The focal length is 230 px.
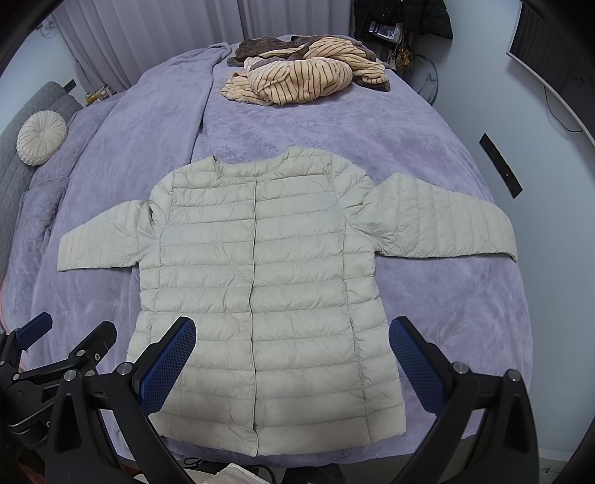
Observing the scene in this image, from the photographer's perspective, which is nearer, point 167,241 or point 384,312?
point 384,312

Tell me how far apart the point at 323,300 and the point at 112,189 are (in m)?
0.613

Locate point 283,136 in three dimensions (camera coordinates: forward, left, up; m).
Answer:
(0.491, 0.020, 0.277)

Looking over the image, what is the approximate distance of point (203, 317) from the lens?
31.0 centimetres

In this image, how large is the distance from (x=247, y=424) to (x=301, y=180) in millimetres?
416

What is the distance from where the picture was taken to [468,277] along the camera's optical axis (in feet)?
1.032

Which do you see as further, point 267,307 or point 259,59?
point 259,59

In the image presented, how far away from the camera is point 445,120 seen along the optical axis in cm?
115.5

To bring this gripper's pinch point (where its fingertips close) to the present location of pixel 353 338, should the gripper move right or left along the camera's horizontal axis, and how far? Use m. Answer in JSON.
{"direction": "right", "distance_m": 0.082}

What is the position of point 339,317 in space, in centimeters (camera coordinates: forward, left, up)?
(30.4, -6.6, -9.0)

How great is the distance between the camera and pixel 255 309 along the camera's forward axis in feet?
1.046

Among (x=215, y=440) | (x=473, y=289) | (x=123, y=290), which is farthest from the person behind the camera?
(x=123, y=290)

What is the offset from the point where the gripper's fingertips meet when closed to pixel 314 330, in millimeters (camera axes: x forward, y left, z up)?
(169, -29, -68)

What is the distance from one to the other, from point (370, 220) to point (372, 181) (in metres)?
0.106

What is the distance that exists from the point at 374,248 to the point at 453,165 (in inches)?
12.63

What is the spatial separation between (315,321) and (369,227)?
0.175 m

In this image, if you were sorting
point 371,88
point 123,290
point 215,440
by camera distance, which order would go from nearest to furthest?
point 215,440 → point 123,290 → point 371,88

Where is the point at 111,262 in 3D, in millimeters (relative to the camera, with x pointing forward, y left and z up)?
(361, 374, -20)

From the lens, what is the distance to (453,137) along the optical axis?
1.537ft

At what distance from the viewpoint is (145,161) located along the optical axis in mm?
488

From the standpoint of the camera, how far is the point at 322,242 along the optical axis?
36.0 cm

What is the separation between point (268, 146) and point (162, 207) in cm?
26.9

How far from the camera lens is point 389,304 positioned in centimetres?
32.7

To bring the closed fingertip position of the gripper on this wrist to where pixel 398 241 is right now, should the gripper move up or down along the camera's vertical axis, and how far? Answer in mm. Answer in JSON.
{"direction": "up", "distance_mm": 56}

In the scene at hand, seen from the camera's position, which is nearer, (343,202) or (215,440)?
(215,440)

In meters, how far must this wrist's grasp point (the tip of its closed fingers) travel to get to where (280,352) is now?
0.187

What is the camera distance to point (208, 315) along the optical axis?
312mm
